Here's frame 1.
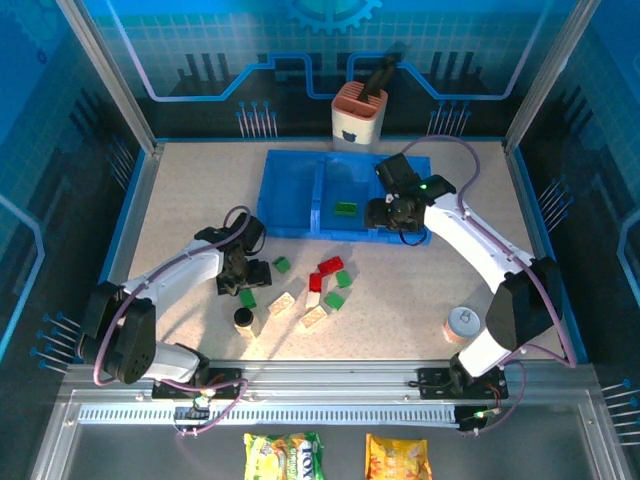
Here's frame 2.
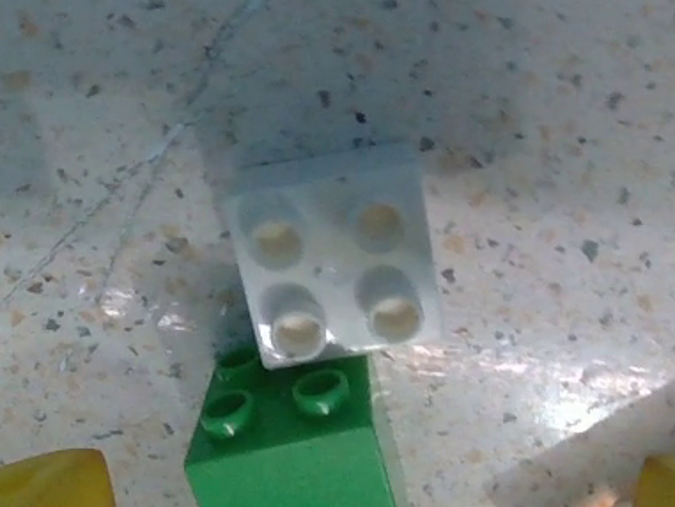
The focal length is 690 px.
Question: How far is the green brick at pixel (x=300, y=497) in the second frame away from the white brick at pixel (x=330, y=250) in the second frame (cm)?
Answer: 4.1 centimetres

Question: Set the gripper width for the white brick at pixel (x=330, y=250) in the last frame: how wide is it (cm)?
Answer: 3.1 centimetres

